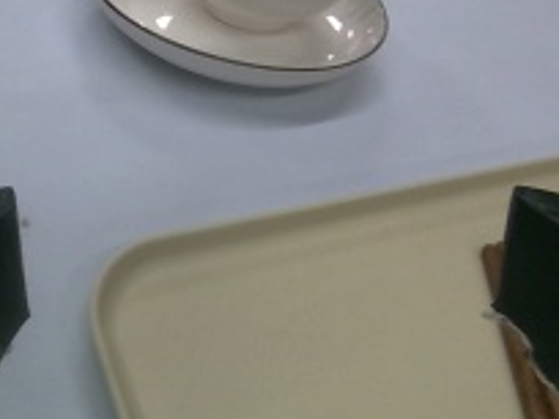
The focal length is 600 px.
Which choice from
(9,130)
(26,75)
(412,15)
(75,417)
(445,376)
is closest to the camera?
(75,417)

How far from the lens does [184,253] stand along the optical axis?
0.746ft

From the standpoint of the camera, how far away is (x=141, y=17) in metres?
0.33

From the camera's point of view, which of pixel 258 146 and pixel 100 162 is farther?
pixel 258 146

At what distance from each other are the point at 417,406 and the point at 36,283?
14.2cm

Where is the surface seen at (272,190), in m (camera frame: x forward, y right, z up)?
(0.277, -0.004, 0.009)

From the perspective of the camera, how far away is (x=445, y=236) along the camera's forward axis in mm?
284

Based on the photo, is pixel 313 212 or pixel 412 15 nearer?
pixel 313 212

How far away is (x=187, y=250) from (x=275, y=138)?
0.10 m

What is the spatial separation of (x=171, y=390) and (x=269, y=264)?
68 millimetres

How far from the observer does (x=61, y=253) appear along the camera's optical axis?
0.22 metres

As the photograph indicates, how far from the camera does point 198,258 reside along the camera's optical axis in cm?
23.0

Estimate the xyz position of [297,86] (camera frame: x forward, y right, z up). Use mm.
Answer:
(342, 9, 71)

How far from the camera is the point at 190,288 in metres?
0.22

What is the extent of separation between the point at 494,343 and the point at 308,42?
0.20 metres

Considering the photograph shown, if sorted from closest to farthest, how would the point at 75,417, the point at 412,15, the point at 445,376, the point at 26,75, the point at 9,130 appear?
the point at 75,417, the point at 445,376, the point at 9,130, the point at 26,75, the point at 412,15

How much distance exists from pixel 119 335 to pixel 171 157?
100 mm

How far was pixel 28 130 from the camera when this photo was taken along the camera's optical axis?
0.26 m

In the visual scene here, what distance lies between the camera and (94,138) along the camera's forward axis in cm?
26.6

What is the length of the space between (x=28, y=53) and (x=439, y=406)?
25.1 centimetres

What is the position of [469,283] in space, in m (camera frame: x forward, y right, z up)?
(0.268, 0.080, -0.031)

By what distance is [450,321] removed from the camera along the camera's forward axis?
0.25m

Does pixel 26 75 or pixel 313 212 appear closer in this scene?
pixel 313 212
